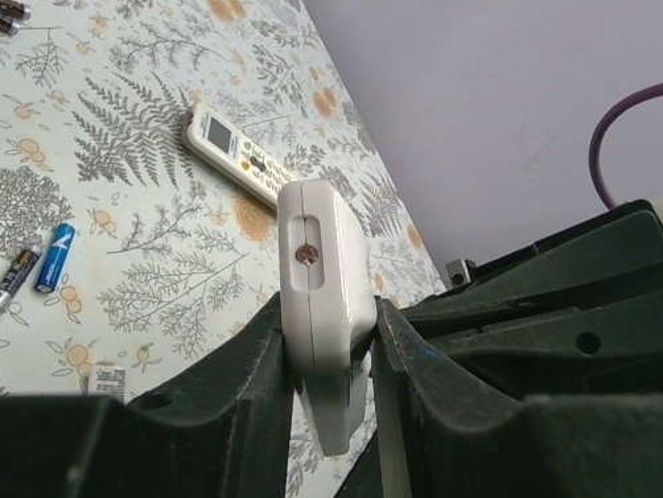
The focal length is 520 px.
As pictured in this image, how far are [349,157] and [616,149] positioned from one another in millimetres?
371

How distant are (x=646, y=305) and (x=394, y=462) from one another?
0.144 metres

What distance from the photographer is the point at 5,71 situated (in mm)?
324

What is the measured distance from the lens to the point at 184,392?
79mm

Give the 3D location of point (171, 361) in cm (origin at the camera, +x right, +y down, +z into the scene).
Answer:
(-10.5, 7.3, 34.1)

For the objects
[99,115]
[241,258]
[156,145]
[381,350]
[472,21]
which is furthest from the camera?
[472,21]

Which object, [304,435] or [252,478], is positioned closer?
[252,478]

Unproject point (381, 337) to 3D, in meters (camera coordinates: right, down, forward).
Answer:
(0.011, 0.019, 0.111)

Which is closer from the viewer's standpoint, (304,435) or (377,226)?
(304,435)

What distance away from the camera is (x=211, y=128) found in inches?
17.21

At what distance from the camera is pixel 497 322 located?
19.0 cm

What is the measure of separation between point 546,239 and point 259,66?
459 millimetres

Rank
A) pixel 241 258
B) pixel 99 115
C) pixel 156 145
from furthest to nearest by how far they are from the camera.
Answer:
1. pixel 241 258
2. pixel 156 145
3. pixel 99 115

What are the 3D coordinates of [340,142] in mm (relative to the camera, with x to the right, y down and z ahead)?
(12, -144, 695)

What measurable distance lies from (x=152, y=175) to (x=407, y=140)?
0.512 m

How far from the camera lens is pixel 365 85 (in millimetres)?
826

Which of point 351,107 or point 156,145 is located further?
point 351,107

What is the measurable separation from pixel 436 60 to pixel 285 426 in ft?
2.457

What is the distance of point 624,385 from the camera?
0.209 m

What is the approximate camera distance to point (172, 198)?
1.309 ft

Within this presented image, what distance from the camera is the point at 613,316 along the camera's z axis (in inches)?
7.33

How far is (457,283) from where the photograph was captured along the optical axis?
0.838ft

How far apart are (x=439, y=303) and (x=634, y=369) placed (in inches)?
3.46
